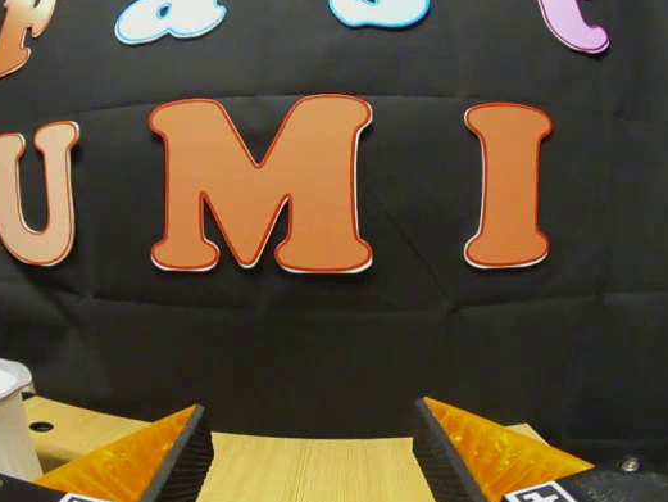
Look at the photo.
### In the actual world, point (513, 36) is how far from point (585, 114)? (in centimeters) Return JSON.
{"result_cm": 16.9}

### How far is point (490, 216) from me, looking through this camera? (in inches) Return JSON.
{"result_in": 20.5}

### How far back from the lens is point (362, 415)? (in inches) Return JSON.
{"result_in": 22.8}

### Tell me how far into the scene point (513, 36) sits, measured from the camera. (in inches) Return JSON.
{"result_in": 19.2}

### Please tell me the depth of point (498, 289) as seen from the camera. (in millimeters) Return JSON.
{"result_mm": 534}

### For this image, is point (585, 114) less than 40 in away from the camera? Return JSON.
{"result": true}

